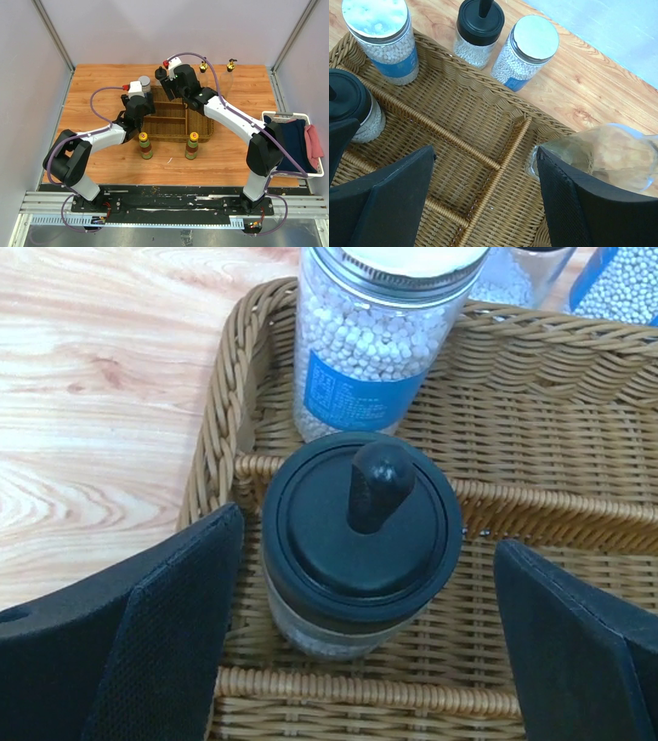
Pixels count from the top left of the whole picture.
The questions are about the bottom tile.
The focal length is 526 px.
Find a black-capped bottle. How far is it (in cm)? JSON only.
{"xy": [361, 537], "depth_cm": 15.4}
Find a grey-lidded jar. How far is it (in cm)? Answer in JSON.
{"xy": [391, 294], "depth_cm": 15.2}
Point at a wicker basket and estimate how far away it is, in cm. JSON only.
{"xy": [597, 428], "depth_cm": 31.2}
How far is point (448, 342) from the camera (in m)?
0.282
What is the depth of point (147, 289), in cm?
32.0
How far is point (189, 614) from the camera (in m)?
0.108
